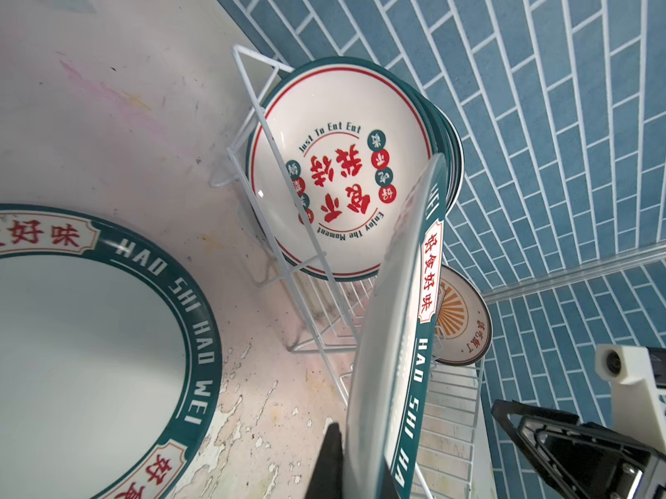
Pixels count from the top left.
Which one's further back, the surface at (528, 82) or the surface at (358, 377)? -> the surface at (528, 82)
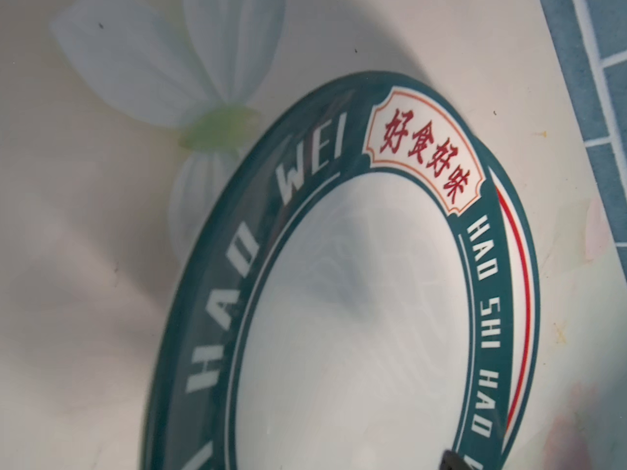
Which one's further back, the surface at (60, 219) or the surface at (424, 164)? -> the surface at (424, 164)
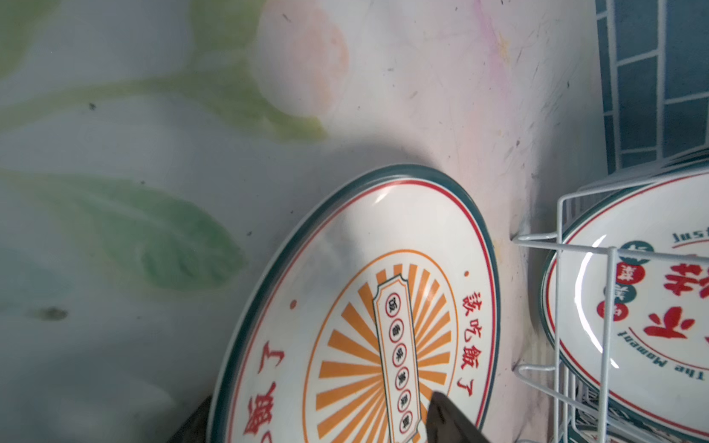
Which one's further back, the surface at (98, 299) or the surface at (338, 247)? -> the surface at (338, 247)
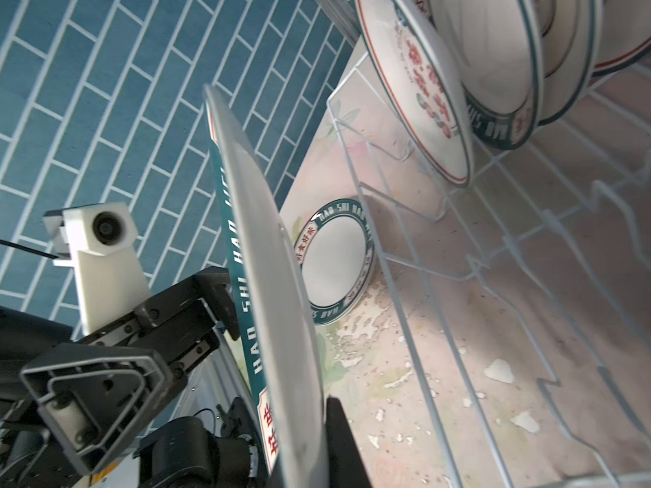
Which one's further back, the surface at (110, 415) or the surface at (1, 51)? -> the surface at (1, 51)
